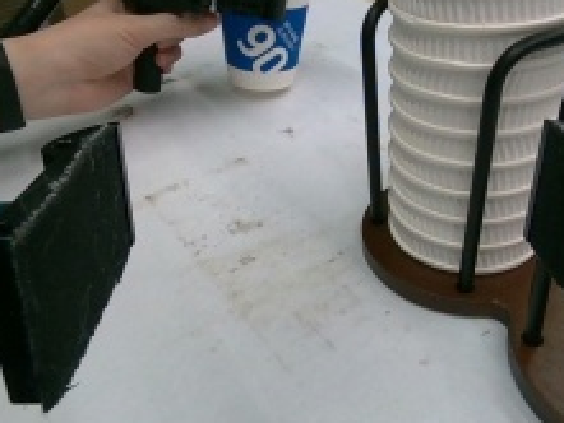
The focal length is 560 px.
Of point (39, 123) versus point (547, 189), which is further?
point (39, 123)

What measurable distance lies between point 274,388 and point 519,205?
13.2cm

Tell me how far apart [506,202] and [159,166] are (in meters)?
0.25

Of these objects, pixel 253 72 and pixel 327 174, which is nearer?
pixel 327 174

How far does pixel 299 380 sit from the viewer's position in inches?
9.49

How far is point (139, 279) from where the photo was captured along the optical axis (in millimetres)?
304

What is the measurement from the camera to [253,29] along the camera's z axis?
16.51 inches

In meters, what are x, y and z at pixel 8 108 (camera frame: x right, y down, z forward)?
(-0.184, -0.070, 0.370)

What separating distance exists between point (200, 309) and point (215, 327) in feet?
0.05

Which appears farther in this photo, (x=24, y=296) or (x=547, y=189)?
(x=547, y=189)

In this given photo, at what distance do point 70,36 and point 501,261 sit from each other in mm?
312

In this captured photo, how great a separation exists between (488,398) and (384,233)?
9.9 cm

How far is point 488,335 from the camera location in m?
0.25

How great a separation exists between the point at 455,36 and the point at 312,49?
0.37 metres

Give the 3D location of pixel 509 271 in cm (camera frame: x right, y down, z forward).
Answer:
(10.7, 2.8, 26.1)

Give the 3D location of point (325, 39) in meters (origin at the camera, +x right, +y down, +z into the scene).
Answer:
(0.046, -0.182, 0.575)

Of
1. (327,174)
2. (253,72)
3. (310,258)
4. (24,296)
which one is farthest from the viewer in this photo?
(253,72)

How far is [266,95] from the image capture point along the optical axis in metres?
0.48

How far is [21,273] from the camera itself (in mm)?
70

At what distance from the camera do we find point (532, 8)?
191 millimetres

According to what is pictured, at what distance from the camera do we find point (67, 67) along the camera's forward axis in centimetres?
38.1

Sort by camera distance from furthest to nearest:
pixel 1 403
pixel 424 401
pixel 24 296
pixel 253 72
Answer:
1. pixel 253 72
2. pixel 1 403
3. pixel 424 401
4. pixel 24 296

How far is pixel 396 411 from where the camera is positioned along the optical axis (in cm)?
22.5
